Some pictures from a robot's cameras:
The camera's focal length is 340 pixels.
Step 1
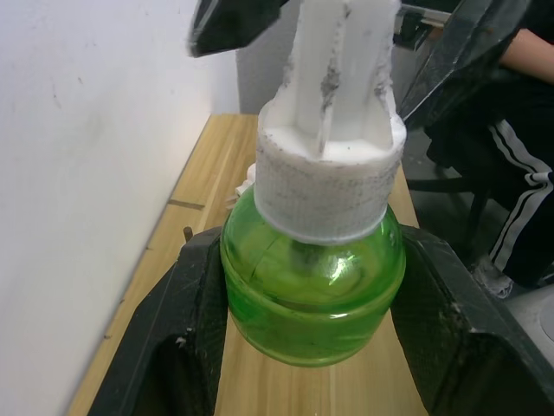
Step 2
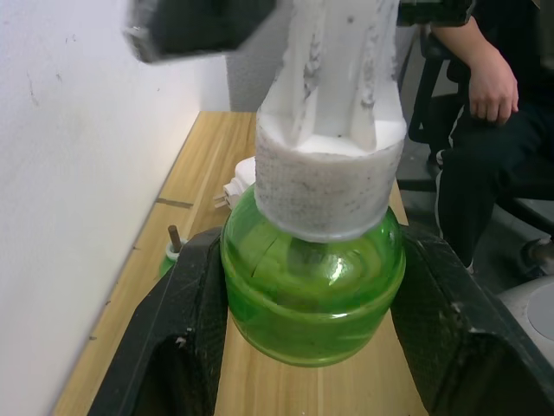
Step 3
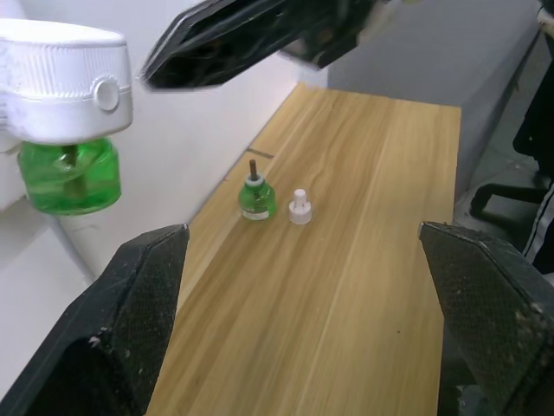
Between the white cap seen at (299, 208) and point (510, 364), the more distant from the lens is the white cap seen at (299, 208).
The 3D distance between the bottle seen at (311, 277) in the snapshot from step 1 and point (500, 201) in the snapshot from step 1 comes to 1006 millimeters.
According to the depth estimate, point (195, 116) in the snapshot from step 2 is 558 millimeters from the camera.
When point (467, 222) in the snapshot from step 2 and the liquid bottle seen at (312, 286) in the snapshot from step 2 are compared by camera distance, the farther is point (467, 222) in the snapshot from step 2.
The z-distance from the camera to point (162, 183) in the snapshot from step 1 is 406 millimeters.
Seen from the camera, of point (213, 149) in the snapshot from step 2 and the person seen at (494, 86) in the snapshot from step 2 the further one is the person seen at (494, 86) in the snapshot from step 2.
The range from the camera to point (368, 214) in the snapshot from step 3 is 417 millimeters.
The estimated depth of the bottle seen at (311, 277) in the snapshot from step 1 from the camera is 64 millimeters.
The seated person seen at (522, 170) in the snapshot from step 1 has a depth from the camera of 840 millimeters.
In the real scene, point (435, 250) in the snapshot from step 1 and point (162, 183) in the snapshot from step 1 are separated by 373 millimeters, point to point.
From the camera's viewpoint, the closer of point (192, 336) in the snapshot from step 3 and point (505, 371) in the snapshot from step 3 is point (505, 371) in the snapshot from step 3.
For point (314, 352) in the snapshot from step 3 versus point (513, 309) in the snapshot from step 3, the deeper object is point (314, 352) in the snapshot from step 3.
